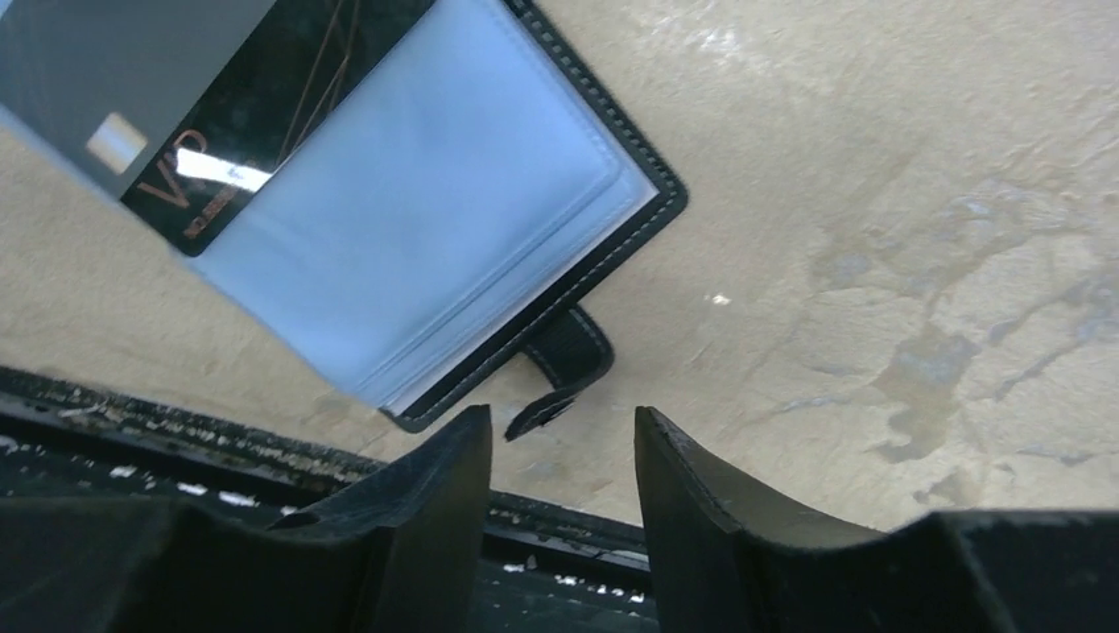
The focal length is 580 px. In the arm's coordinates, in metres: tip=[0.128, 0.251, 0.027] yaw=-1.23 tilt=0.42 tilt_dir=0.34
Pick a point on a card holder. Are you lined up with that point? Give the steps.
Card holder: pixel (475, 187)
Spot straight below the gripper: (563, 388)
Offset right in the image ≈ -0.020 m
Offset up in the image ≈ 0.059 m
Image right, in the arm's axes = (cos(yaw), sin(yaw)) = (cos(-1.23), sin(-1.23)) = (0.334, -0.942)
Image up, in the arm's axes = (-sin(yaw), cos(yaw)) = (0.942, 0.334)
Move = offset right × image right + offset up × image up = -0.020 × (0.334, -0.942) + 0.059 × (0.942, 0.334) = (0.049, 0.039) m
Target = tip + move = (0.128, 0.251) + (0.049, 0.039) = (0.177, 0.290) m
Length of the move = √(0.049² + 0.039²) = 0.063 m
Lined up (within 0.02 m)? 0.063 ≥ 0.02, so no
